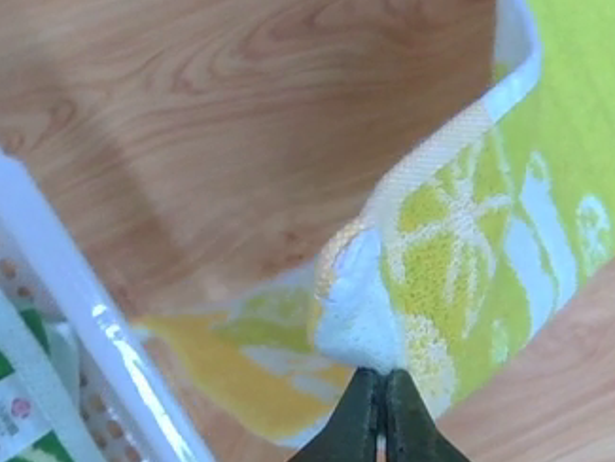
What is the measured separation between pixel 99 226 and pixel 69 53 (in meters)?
0.085

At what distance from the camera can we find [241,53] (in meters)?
0.386

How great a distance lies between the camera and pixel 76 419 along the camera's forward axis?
34.7 cm

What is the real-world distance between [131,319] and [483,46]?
23.2 cm

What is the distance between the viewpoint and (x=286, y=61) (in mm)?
387

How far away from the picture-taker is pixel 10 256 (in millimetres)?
378

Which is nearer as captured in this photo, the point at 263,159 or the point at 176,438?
the point at 176,438

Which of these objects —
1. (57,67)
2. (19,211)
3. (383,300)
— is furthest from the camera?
(57,67)

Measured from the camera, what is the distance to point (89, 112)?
0.382 m

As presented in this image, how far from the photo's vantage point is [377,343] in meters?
0.144

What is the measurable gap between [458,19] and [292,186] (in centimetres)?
12.4

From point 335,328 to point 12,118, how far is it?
0.290m

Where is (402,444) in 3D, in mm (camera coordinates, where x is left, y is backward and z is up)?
(-13, -101, -30)

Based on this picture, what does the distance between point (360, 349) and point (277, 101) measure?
0.260 meters

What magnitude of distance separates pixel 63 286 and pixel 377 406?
0.611 feet

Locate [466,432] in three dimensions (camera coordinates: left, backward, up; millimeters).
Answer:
(-88, -394, -111)

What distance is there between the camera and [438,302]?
154 mm

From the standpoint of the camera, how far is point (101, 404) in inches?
15.02

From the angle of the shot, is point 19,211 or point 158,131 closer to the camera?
point 19,211

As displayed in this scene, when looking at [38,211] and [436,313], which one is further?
[38,211]

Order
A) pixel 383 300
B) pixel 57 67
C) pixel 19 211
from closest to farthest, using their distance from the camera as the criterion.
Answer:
pixel 383 300 < pixel 19 211 < pixel 57 67

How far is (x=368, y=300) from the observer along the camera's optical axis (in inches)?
5.55

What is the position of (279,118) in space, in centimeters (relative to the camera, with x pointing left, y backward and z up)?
(1.4, -38.7, 5.7)
